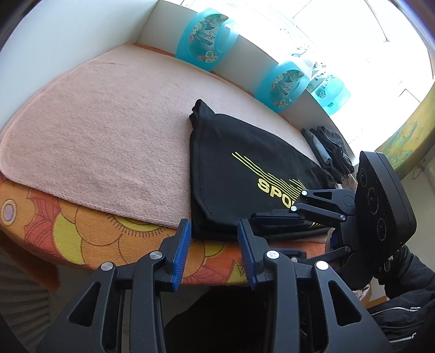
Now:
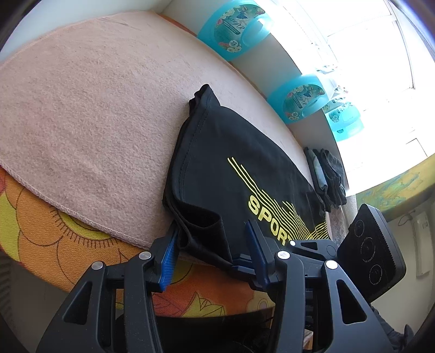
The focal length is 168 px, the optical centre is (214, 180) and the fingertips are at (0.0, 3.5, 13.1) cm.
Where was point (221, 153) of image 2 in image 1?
[225, 150]
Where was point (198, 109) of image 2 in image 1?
[199, 121]
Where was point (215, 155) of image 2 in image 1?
[221, 153]
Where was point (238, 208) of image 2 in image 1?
[250, 190]
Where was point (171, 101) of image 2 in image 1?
[175, 120]
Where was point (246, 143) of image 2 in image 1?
[244, 138]
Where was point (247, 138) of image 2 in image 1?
[244, 134]
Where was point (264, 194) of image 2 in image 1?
[270, 176]
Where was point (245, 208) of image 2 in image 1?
[257, 189]
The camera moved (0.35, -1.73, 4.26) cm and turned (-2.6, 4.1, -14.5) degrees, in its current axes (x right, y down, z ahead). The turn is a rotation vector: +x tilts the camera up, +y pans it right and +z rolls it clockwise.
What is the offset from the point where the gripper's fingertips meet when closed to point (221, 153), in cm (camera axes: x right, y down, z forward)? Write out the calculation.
In image 1: (225, 150)
Lens distortion: small
Without the rotation = (225, 150) rotated by (2.6, -4.1, 14.5) degrees = (221, 144)
Disparity in y = 144 − 153 = -9 px, too small to triangulate
Estimated depth ≈ 18.4 cm
Right of the camera = (x − centre x) × depth / focal length = (221 − 214) × 18.4 / 168 = 0.8 cm
Down from the camera = (y − centre y) × depth / focal length = (153 − 180) × 18.4 / 168 = -3.0 cm
From the fingertips = (right, down, depth) − fingertips = (0.8, -3.0, 18.4) − (0.0, 3.5, 13.1) = (0.8, -6.5, 5.3) cm
Between the fingers? no
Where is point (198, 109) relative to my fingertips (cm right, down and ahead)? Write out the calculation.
In image 1: (199, 121)
Lens distortion: small
Without the rotation = (199, 121) rotated by (2.6, -4.1, 14.5) degrees = (203, 109)
Disparity in x = 203 − 198 = 5 px, too small to triangulate
Estimated depth ≈ 16.8 cm
Right of the camera ≈ -1.7 cm
Down from the camera ≈ -7.7 cm
From the fingertips = (right, down, depth) − fingertips = (-1.7, -7.7, 16.8) − (0.0, 3.5, 13.1) = (-1.7, -11.2, 3.7) cm
Between the fingers? no
